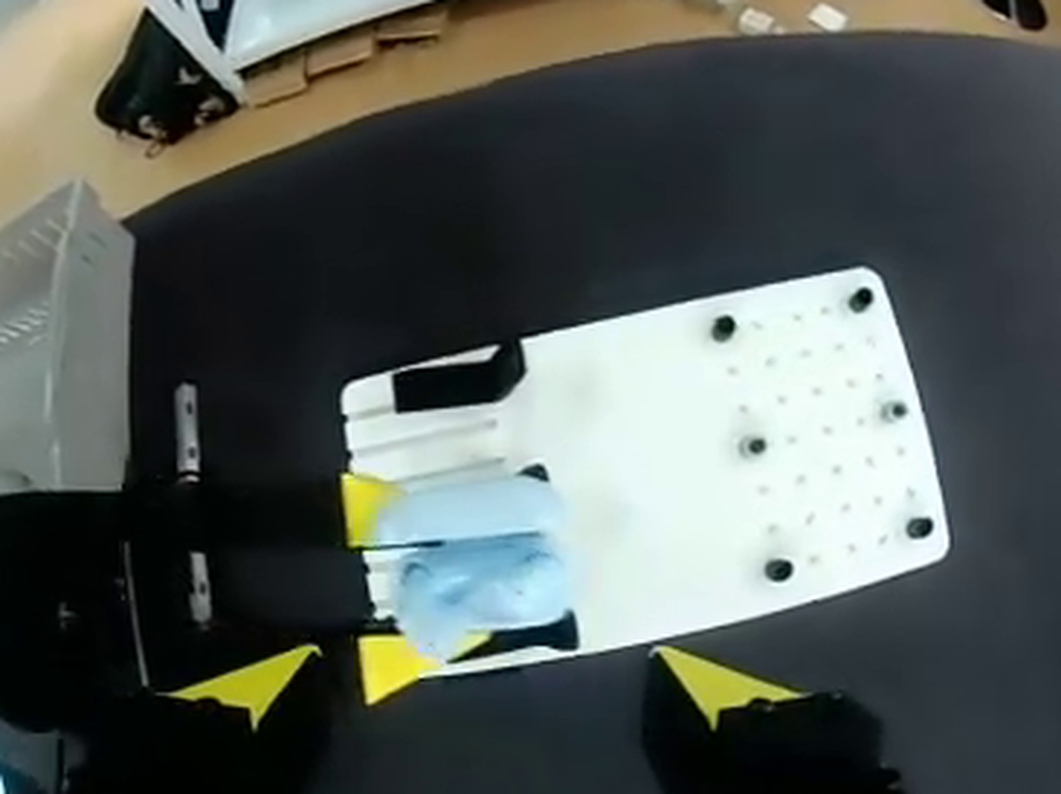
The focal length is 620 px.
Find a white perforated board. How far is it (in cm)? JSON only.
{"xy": [639, 410], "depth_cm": 29.2}
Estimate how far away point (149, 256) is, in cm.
37.6
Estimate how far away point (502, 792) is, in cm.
27.7
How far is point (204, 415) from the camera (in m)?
0.343
